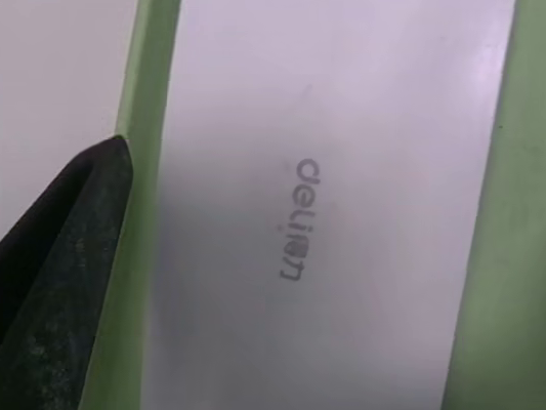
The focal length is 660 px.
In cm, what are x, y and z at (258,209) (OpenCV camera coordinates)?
(-0.2, 0.1, 12.3)

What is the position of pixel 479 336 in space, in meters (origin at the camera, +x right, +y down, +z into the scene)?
(0.046, 0.029, 0.144)

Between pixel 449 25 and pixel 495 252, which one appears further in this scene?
pixel 495 252

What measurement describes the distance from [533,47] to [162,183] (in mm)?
81

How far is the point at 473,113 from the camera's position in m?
0.11

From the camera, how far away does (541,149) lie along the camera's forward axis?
0.14m

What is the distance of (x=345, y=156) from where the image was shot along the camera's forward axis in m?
0.12

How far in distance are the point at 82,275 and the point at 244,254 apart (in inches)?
1.34

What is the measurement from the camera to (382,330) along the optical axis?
12.0 centimetres

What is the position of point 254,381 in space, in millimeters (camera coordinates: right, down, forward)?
(-3, 34, 130)

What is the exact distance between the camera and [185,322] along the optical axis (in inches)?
5.21

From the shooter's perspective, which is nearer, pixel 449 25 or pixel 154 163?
pixel 449 25

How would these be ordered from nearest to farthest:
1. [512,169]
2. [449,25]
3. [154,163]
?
[449,25] → [512,169] → [154,163]

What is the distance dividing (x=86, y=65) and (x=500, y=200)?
0.11 metres

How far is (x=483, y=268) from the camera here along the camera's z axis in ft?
0.47

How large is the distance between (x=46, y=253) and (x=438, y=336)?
0.223ft

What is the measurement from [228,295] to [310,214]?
23mm

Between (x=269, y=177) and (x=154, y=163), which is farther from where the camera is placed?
(x=154, y=163)

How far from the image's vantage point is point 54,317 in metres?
0.09

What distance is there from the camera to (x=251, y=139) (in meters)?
0.12

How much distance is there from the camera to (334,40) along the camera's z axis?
117 mm

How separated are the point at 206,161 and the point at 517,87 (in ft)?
0.22

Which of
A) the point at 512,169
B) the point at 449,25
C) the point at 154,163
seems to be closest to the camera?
the point at 449,25
